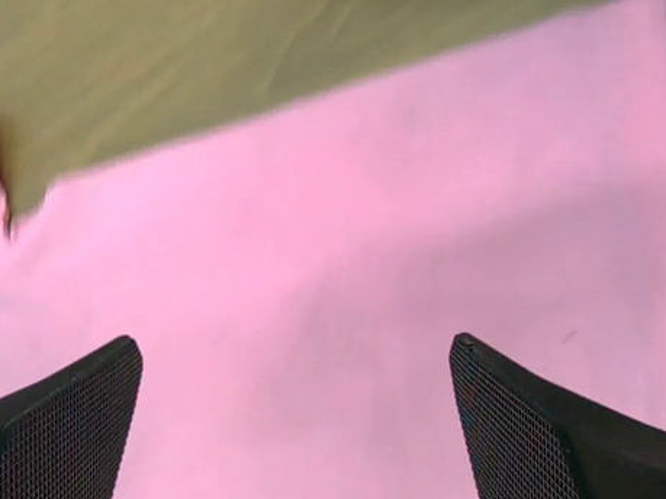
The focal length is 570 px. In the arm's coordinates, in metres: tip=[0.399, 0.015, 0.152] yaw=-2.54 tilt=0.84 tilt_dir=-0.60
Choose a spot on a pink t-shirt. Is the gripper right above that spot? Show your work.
Pink t-shirt: at (499, 189)
Spot straight below the gripper: (410, 282)
Error right in the image ≈ 0.041 m
Error up in the image ≈ 0.044 m
Image right, in the arm's axes = (cos(yaw), sin(yaw)) = (cos(-2.54), sin(-2.54)) = (-0.824, -0.566)
Image up, in the arm's axes = (-sin(yaw), cos(yaw)) = (0.566, -0.824)
Move = error right × image right + error up × image up = 0.041 × (-0.824, -0.566) + 0.044 × (0.566, -0.824) = (-0.009, -0.059) m
New position = tip + move = (0.399, 0.015) + (-0.009, -0.059) = (0.390, -0.044) m
Distance to move = √((-0.009)² + (-0.059)²) = 0.060 m
Lined up (within 0.02 m)? 0.060 ≥ 0.02, so no
